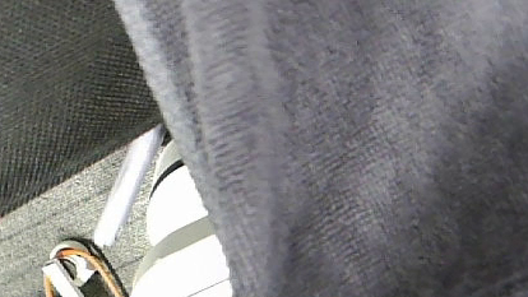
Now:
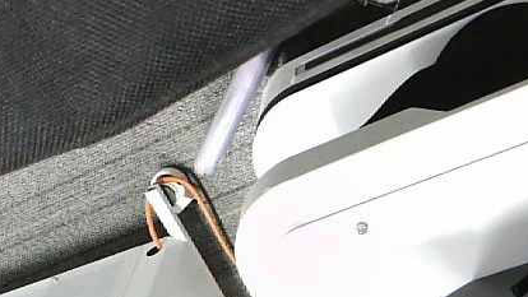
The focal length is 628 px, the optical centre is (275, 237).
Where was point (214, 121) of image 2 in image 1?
[112, 193]
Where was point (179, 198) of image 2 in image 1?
[80, 271]
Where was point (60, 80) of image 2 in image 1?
out of view
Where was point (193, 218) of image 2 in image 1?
[96, 290]
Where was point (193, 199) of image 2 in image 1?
[95, 271]
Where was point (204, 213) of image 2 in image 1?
[108, 284]
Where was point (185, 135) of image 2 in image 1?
[84, 207]
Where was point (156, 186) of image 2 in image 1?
[54, 261]
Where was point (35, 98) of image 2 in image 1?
out of view
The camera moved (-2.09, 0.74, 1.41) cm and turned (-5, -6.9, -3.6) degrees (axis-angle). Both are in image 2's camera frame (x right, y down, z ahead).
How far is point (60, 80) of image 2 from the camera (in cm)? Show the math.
In image 1: out of view, so can't triangulate
Depth ≈ 19.3 cm
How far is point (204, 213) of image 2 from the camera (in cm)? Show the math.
In image 1: (108, 284)
Lens distortion: small
Corrected for the turn = (108, 284) rotated by (5, 6.9, 3.6) degrees = (186, 221)
Disparity in x = 186 − 204 = -18 px
Pixels from centre = 186 − 275 = -89 px
Depth = (focal length × move right − pixels from centre × move ahead) ÷ disparity = (628 × (-2.09) − (-89) × 1.41) ÷ (-18) = (-1312.52 − (-125.49)) ÷ (-18) = -1187.03 ÷ (-18) = 65.9 cm
